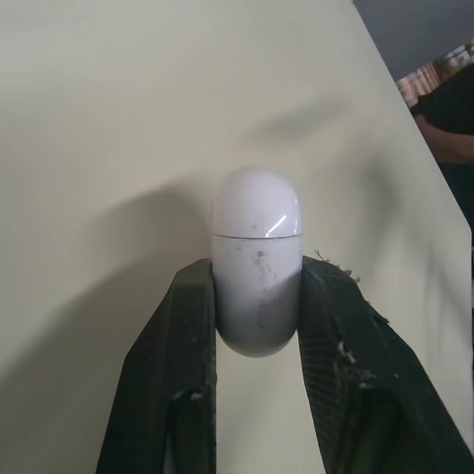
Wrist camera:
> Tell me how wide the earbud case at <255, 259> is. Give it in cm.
I'd say 1.9 centimeters.
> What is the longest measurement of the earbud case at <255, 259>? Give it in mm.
Looks like 41 millimeters.
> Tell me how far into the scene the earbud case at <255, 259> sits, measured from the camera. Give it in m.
Roughly 0.079 meters from the viewpoint.
